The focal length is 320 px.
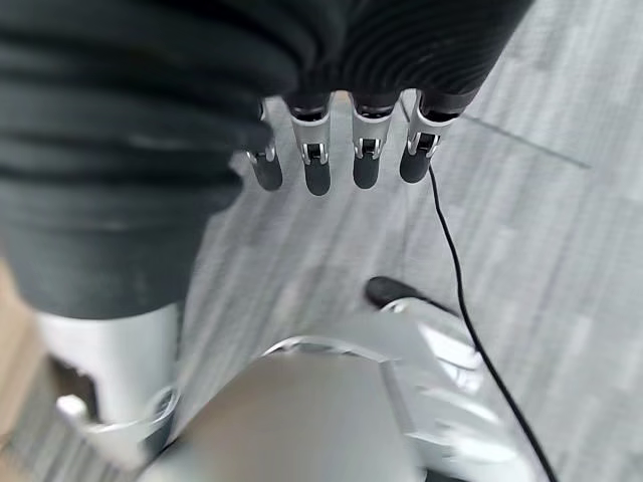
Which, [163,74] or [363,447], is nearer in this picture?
[163,74]

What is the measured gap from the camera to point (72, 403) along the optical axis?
0.07 meters

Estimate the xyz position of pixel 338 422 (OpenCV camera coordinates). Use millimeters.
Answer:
(12, 59, 114)

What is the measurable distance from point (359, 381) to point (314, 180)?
11.0 centimetres

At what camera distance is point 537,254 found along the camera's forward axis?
0.61 meters

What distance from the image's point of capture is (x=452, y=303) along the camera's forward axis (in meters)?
0.61

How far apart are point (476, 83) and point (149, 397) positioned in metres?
0.12

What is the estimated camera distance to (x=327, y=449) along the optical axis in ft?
0.34

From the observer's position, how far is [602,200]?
610mm

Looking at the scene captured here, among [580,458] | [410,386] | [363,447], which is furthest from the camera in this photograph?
[580,458]

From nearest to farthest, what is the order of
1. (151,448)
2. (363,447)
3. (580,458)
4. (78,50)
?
(78,50), (151,448), (363,447), (580,458)

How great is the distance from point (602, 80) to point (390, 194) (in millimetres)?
487

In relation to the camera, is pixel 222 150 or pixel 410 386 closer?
pixel 222 150

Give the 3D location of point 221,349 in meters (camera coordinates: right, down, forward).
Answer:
(-0.162, 0.181, 0.616)

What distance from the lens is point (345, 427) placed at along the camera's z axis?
0.11 metres

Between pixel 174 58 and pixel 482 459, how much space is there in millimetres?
192

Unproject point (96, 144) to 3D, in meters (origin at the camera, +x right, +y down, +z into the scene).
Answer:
(-0.030, -0.016, 0.046)

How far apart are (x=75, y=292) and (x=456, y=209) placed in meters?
0.66

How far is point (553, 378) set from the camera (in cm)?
59.2

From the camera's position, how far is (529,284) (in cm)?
60.4

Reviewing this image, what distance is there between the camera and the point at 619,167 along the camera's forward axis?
614 mm

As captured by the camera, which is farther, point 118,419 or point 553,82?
point 553,82

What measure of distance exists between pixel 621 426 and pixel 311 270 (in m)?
0.65
